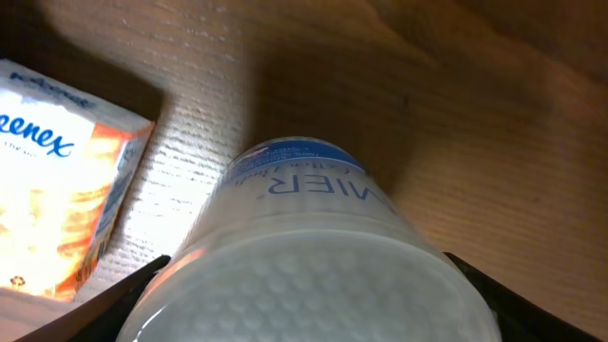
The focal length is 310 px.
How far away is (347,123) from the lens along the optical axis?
129 mm

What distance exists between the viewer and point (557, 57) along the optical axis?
0.127m

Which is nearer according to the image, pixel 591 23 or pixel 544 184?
pixel 591 23

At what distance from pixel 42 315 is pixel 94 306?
0.415 feet

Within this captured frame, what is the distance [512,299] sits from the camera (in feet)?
0.217

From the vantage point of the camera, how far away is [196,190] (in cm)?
13.4

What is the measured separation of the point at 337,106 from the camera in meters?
0.127

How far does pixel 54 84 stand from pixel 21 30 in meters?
0.026

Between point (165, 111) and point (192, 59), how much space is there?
23mm

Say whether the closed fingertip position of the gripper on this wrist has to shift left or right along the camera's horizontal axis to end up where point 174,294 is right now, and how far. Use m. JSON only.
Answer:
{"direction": "left", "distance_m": 0.021}

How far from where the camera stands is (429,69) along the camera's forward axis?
12.5cm

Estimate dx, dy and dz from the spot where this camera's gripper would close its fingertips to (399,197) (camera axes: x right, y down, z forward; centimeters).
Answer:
(4.5, -2.2, 4.7)

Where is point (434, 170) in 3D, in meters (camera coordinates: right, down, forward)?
(0.060, 0.000, 0.139)

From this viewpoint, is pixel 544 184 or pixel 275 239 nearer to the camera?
pixel 275 239

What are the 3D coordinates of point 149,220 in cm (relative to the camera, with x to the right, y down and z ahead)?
(-6.8, 2.3, 13.7)

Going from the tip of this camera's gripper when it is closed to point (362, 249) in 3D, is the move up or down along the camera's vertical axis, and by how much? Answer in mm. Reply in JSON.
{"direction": "up", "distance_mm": 21}

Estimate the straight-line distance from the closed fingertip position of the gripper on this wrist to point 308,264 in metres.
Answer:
0.048

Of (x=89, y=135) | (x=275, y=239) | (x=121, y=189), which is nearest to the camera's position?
(x=275, y=239)

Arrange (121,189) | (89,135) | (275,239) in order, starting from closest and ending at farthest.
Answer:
(275,239), (89,135), (121,189)

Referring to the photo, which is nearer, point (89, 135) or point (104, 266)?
point (89, 135)

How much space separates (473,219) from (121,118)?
0.158 meters

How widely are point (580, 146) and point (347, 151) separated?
109mm

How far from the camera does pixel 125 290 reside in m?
0.070

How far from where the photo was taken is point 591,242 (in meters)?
0.158

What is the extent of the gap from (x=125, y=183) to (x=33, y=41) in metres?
0.060

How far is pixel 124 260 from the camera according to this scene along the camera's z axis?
0.142m

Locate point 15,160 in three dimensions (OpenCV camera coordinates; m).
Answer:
(-0.088, -0.003, 0.094)
